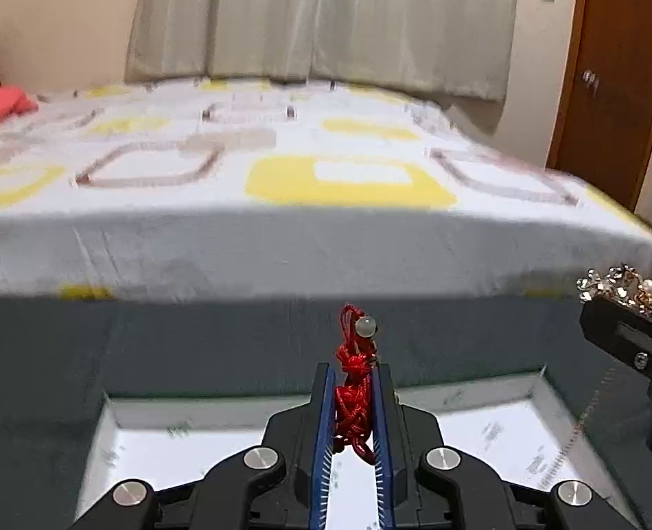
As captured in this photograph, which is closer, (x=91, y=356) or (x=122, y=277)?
(x=91, y=356)

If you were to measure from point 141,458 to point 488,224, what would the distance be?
426 millimetres

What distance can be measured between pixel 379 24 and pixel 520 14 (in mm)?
719

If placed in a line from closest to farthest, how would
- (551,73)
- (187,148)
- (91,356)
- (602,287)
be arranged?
(602,287)
(91,356)
(187,148)
(551,73)

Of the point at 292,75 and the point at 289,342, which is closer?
the point at 289,342

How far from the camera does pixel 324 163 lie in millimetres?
604

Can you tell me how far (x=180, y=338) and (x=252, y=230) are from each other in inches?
5.51

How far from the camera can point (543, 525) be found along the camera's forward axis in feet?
0.188

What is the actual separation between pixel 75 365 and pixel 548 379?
400mm

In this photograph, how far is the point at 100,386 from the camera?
1.005 ft

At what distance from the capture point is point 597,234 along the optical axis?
489mm

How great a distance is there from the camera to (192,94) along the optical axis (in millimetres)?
1295

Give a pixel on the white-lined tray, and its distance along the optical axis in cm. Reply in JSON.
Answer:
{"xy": [497, 434], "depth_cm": 27.8}

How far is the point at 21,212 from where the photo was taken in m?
0.434

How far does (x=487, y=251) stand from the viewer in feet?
1.564

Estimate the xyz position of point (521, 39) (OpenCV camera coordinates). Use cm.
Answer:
(90.8, -108.3, 165.3)

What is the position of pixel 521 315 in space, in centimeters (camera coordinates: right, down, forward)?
(22.4, 5.8, 44.9)

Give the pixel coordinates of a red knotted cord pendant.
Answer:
(351, 406)

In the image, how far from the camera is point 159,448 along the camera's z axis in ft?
0.830
